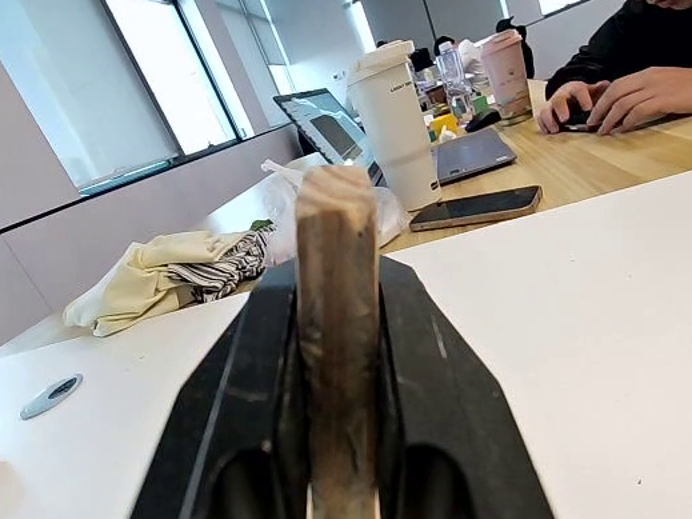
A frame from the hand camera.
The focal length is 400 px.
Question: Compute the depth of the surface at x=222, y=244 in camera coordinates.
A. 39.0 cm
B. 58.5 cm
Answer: B

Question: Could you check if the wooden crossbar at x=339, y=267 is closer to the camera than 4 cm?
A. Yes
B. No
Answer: B

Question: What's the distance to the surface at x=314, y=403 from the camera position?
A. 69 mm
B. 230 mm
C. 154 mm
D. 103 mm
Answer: A

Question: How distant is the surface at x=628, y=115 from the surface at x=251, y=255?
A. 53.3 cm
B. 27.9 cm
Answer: A

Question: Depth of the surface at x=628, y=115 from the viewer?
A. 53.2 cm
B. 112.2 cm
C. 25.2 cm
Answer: A

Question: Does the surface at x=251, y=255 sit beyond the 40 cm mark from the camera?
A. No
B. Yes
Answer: B

